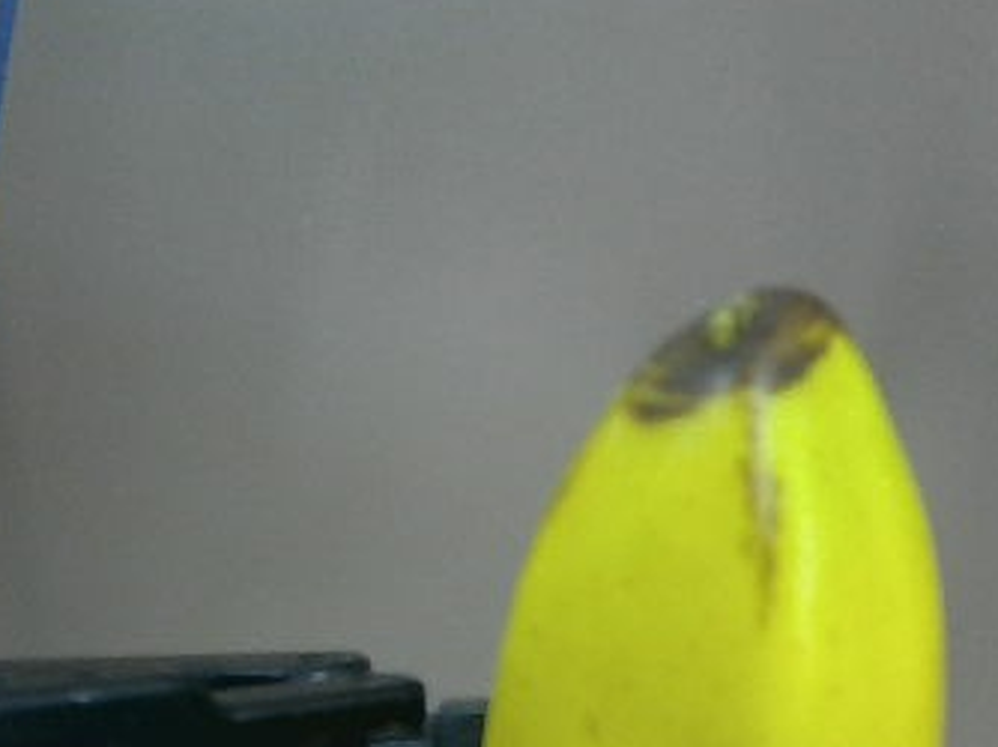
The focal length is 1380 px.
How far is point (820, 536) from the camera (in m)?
0.107
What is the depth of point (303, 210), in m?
0.409
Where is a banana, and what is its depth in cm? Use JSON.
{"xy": [721, 652], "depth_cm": 10.7}
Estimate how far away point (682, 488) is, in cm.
11.0
